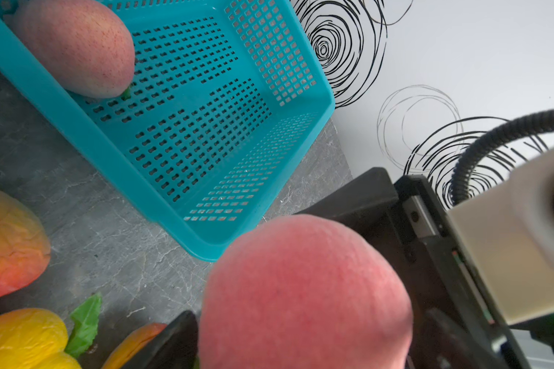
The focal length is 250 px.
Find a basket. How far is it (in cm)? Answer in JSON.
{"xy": [199, 148], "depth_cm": 32.0}
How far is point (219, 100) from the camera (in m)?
0.363
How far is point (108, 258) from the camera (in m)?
0.224
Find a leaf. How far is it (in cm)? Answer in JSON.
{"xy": [84, 316], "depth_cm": 16.4}
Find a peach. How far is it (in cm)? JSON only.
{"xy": [305, 330], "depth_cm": 6.6}
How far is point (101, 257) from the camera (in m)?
0.221
